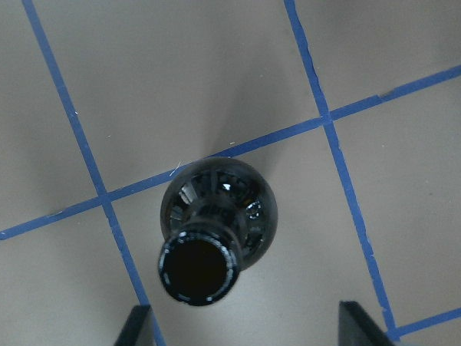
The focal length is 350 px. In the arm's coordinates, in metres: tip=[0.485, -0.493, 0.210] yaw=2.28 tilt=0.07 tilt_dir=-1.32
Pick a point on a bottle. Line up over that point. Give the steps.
Bottle: pixel (218, 206)
Spot straight below the gripper: (243, 274)
Error right in the image ≈ -0.013 m
Error up in the image ≈ 0.045 m
Image right, in the arm's axes = (cos(yaw), sin(yaw)) = (cos(2.28), sin(2.28)) = (-0.651, 0.759)
Image up, in the arm's axes = (-sin(yaw), cos(yaw)) = (-0.759, -0.651)
Move = error right × image right + error up × image up = -0.013 × (-0.651, 0.759) + 0.045 × (-0.759, -0.651) = (-0.026, -0.039) m
New position = tip + move = (0.485, -0.493) + (-0.026, -0.039) = (0.459, -0.532) m
Distance to move = √((-0.026)² + (-0.039)²) = 0.047 m
Lined up to begin with (within 0.02 m)? 0.047 ≥ 0.02, so no
